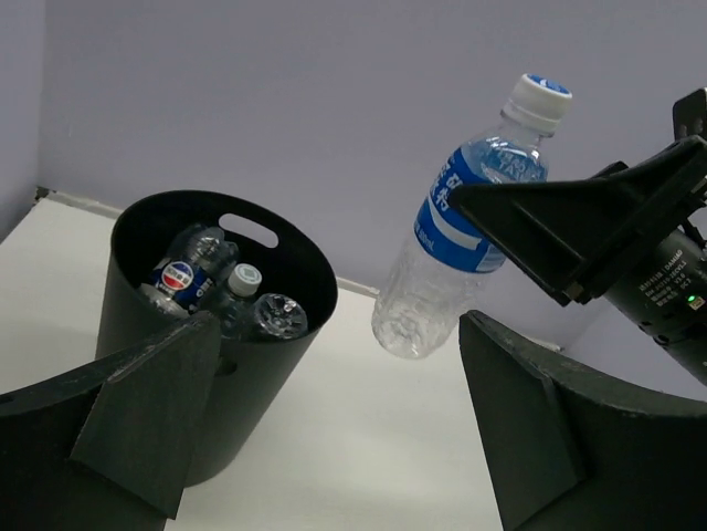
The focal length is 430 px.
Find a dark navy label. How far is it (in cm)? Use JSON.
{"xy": [180, 279], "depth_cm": 39.3}
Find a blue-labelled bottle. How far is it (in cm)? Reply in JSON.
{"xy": [445, 264], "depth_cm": 28.1}
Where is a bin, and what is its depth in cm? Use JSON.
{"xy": [295, 270], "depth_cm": 46.1}
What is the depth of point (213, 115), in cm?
66.3
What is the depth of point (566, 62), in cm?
66.5
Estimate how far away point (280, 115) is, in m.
0.673
